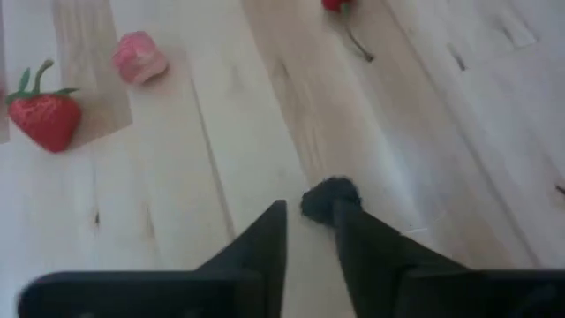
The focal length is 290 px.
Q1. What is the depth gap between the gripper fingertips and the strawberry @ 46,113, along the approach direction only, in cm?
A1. 6 cm

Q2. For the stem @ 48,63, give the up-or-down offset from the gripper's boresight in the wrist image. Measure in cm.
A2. up: 5 cm

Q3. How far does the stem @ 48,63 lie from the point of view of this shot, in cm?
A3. 20 cm

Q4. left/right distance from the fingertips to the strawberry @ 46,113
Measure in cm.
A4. left: 14 cm

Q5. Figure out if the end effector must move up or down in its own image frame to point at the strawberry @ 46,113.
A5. up

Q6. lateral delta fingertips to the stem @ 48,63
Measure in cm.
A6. left: 18 cm

